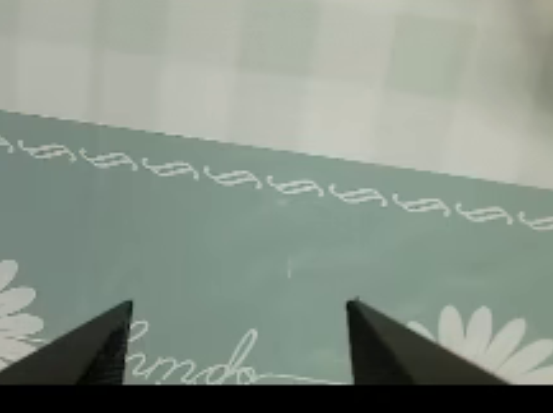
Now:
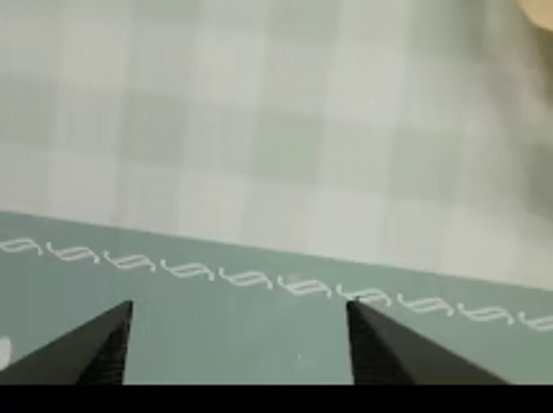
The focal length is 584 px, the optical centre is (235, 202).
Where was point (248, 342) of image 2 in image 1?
[235, 245]
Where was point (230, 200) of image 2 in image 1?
[216, 92]
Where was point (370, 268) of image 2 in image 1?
[365, 167]
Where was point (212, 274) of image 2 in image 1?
[197, 172]
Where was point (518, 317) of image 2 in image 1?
[518, 217]
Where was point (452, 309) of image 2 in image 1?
[449, 210]
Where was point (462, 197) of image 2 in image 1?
[467, 90]
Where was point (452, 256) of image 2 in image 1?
[452, 153]
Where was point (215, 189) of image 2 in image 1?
[199, 81]
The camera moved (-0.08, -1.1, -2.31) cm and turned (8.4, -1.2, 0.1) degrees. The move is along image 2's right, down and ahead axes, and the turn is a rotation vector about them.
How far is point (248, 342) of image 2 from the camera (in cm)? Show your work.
In image 1: (235, 245)
Lens distortion: small
Without the rotation = (235, 245) rotated by (-8.4, 1.2, -0.1) degrees = (248, 333)
Parallax in y = 333 − 342 = -9 px, too small to triangulate
Depth ≈ 35.1 cm
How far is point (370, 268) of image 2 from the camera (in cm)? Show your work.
In image 1: (365, 167)
Lens distortion: small
Without the rotation = (365, 167) rotated by (-8.4, 1.2, -0.1) degrees = (378, 253)
Parallax in y = 253 − 268 = -15 px
Pixels from centre = 253 − 202 = 51 px
Depth = (focal length × move down − pixels from centre × move ahead) ÷ parallax = (584 × (-1.1) − 51 × (-2.31)) ÷ (-15) = (-642.4 − (-117.81)) ÷ (-15) = -524.59 ÷ (-15) = 35.0 cm
